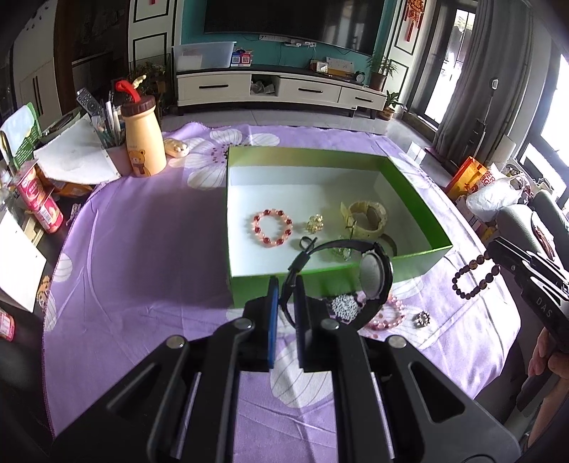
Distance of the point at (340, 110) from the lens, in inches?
The point at (340, 110) sits about 78.3in away.
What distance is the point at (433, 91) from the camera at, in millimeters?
Roughly 2037mm.
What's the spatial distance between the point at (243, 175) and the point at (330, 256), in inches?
About 7.2in, straight-line.
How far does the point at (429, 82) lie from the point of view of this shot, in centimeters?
That's 201.7cm.
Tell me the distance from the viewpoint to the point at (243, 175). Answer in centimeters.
That's 33.8cm.
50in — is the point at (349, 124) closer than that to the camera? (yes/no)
No.
